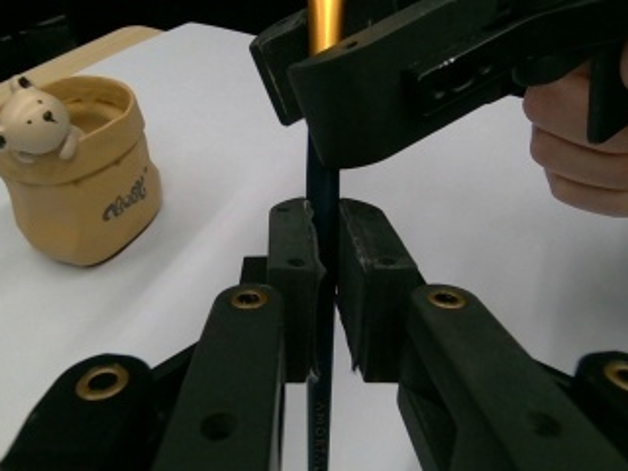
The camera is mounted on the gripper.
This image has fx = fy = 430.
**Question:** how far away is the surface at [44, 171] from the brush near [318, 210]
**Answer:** 0.17 meters.

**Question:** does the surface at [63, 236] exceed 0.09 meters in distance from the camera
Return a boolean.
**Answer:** True

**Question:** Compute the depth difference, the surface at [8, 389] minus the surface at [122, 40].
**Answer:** -0.30 meters.

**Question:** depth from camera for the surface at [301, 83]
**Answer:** 0.08 meters.

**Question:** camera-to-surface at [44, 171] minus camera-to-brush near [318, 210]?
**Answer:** 0.10 meters.

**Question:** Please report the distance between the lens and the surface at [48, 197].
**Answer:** 0.20 meters.

